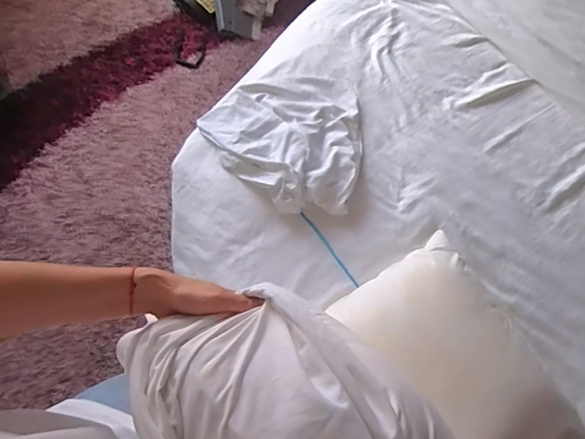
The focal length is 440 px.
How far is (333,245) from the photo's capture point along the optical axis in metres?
0.991

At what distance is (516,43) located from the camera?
1.255 metres

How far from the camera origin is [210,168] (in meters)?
1.068

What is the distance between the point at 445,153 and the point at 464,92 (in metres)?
0.224

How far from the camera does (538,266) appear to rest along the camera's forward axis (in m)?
0.972

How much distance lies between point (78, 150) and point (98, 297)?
1.378 metres

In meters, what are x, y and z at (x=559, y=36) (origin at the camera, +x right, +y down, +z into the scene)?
(0.765, -0.522, 1.254)

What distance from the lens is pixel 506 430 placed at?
68.8cm

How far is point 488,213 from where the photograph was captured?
3.373ft

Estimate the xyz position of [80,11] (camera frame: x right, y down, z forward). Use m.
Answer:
(-0.901, -0.882, 1.953)

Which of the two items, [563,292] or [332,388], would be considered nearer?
[332,388]

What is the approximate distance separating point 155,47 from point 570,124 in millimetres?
1568

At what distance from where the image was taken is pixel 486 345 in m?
0.764

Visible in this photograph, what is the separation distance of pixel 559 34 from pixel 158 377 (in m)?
1.401

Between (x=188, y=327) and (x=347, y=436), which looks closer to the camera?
(x=347, y=436)

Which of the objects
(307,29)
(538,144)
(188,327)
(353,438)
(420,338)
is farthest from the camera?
(307,29)

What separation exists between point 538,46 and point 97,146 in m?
1.492

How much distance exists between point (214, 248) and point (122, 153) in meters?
0.886

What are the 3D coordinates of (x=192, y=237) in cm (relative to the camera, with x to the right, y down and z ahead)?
(-22.9, 4.3, 102.4)

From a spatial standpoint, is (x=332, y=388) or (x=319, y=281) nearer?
(x=332, y=388)

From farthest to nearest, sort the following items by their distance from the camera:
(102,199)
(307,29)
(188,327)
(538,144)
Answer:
1. (102,199)
2. (307,29)
3. (538,144)
4. (188,327)

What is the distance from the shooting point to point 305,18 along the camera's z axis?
1320 millimetres

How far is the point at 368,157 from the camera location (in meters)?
1.092
